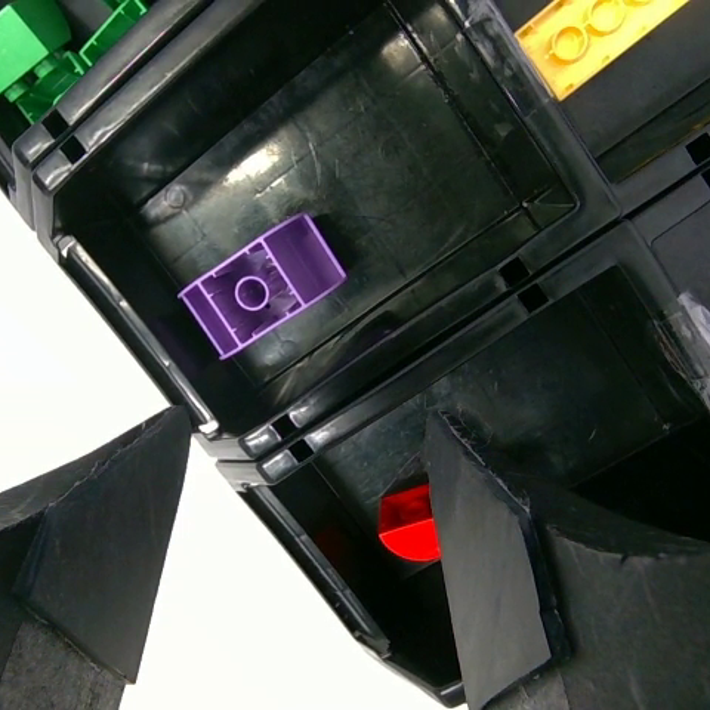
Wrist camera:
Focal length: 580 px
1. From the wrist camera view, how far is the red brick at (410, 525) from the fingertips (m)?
0.122
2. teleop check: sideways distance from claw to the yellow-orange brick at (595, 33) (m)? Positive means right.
0.108
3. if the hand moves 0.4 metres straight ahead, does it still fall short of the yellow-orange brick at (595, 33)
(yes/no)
No.
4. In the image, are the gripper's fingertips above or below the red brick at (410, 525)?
Above.
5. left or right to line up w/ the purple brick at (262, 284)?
left
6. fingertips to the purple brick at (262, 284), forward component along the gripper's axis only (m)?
0.080
